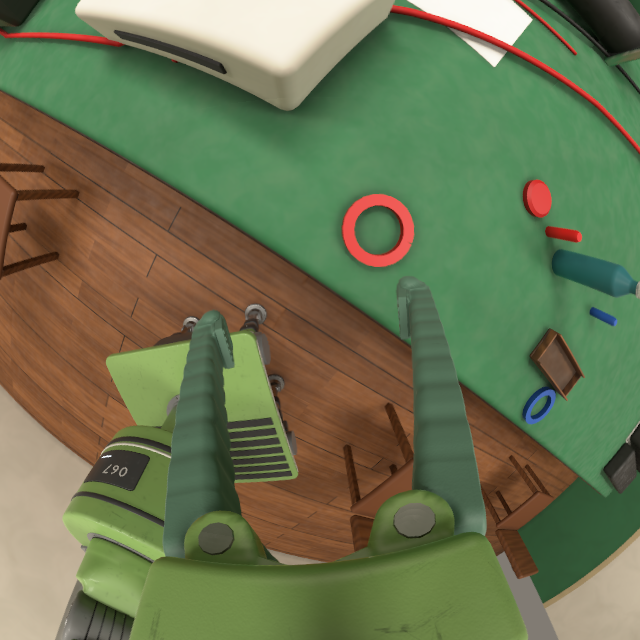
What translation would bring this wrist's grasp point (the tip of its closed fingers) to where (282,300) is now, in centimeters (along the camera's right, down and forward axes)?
(-15.4, -7.9, 97.2)

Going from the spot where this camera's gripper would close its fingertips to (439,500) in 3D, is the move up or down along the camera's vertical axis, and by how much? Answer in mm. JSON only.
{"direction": "down", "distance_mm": 45}

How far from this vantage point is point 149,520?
31.7 centimetres

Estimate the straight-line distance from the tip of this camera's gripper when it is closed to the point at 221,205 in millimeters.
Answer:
256

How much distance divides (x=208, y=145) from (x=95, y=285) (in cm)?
125.3

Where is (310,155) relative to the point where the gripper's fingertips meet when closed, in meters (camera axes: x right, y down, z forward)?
(-0.007, -0.230, 0.123)

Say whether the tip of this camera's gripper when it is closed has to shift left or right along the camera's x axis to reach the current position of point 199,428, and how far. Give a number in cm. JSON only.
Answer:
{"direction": "left", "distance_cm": 3.9}

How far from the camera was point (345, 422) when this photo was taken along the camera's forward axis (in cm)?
145.5

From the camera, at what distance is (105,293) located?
3.739 feet

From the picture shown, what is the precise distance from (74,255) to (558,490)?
5.036 metres

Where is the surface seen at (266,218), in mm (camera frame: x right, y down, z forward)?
(-77, -146, 386)

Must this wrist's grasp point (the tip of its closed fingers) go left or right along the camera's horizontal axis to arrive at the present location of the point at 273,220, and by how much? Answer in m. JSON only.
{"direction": "left", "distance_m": 0.060}

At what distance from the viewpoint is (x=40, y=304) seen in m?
1.122

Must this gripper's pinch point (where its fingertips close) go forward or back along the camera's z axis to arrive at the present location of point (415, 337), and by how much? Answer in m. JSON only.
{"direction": "back", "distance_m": 0.093}

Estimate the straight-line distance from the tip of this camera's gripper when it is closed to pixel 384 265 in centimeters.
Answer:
21.0

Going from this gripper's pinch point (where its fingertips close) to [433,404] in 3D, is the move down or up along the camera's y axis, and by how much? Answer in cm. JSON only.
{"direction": "down", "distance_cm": 3.3}

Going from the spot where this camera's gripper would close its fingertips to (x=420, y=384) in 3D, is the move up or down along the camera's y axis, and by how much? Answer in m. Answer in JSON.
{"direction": "down", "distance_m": 0.029}

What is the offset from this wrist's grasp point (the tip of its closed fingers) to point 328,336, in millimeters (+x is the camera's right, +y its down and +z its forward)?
(45, 78, 1040)

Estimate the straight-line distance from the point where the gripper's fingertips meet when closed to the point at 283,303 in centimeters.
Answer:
99.0

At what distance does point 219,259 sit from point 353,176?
894 mm
